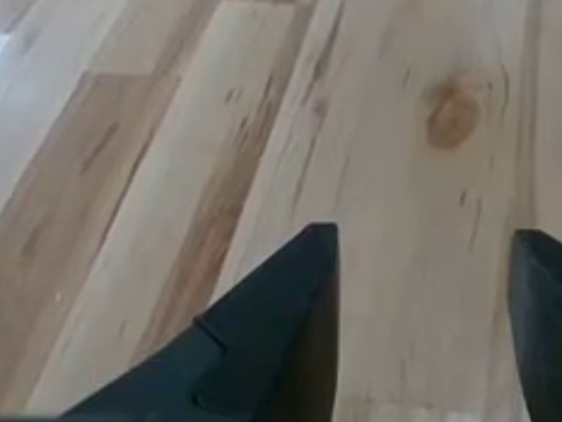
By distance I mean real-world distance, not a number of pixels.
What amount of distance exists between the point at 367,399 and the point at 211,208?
0.089 meters

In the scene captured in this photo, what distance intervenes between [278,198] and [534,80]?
4.22 inches

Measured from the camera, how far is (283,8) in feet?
1.099

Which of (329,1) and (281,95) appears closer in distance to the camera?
(281,95)

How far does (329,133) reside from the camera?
11.37 inches

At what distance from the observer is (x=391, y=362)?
9.14 inches

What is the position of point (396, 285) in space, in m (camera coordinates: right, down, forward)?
(0.037, 0.023, 0.247)

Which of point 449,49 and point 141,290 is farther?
point 449,49

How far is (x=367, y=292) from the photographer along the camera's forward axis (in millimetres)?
247

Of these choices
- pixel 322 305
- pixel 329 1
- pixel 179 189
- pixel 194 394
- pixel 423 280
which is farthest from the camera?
pixel 329 1

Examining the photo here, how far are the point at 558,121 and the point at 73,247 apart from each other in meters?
0.176

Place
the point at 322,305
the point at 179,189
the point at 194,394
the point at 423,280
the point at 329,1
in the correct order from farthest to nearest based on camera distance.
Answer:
1. the point at 329,1
2. the point at 179,189
3. the point at 423,280
4. the point at 322,305
5. the point at 194,394

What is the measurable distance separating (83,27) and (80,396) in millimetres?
174

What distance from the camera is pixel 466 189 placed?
26.3cm

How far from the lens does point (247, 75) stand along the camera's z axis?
0.314 meters

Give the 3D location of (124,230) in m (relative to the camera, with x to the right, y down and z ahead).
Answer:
(-0.053, 0.006, 0.279)

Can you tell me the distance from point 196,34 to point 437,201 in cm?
13.5

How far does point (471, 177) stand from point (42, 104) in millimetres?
175

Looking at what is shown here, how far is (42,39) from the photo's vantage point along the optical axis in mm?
349

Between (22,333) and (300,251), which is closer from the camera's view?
(300,251)

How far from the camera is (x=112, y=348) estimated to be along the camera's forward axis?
253 millimetres

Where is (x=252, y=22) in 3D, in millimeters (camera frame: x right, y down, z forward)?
(-12, -81, 333)

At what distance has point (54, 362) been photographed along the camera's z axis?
0.833ft
